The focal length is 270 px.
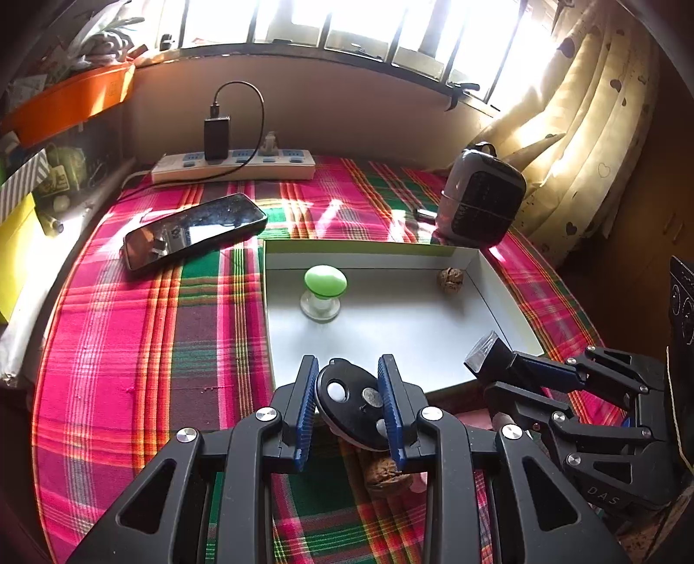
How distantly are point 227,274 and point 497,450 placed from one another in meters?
0.235

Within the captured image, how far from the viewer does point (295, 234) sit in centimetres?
28.5

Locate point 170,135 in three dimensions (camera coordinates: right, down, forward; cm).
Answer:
(-35.1, -31.8, 37.5)

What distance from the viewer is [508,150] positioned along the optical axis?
0.486m

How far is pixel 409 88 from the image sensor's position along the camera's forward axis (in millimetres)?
426

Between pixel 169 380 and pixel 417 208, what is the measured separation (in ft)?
1.328

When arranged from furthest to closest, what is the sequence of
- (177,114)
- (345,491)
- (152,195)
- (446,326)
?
(177,114) > (152,195) > (446,326) > (345,491)

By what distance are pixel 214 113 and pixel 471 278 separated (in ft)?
1.392

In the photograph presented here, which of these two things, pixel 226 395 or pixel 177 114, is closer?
pixel 226 395

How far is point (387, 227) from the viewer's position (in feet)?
1.112

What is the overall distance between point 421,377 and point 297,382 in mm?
134

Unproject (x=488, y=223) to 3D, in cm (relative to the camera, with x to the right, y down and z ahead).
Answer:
(19.5, -9.9, 32.4)

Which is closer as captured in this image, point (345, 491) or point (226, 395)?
point (345, 491)

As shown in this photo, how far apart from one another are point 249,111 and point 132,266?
0.387m

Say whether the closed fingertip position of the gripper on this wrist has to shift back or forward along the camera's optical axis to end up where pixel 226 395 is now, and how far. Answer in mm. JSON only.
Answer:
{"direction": "forward", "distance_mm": 29}

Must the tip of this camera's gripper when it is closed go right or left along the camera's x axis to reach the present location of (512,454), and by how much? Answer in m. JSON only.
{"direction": "right", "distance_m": 0.047}

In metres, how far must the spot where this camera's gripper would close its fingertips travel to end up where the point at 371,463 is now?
0.081

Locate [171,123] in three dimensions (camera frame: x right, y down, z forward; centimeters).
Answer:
(-34.5, -33.6, 35.8)

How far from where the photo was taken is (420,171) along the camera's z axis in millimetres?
551

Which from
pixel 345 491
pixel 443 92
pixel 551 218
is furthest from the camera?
pixel 551 218

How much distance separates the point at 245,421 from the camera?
0.075 m

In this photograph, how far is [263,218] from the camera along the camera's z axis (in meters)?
0.274

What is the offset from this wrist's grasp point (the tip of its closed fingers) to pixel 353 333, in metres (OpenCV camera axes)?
(0.006, -0.004, 0.085)

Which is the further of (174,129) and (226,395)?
(174,129)

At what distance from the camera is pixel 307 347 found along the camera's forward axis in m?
0.198

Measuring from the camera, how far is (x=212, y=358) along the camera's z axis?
174 mm

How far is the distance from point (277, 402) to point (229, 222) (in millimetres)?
229
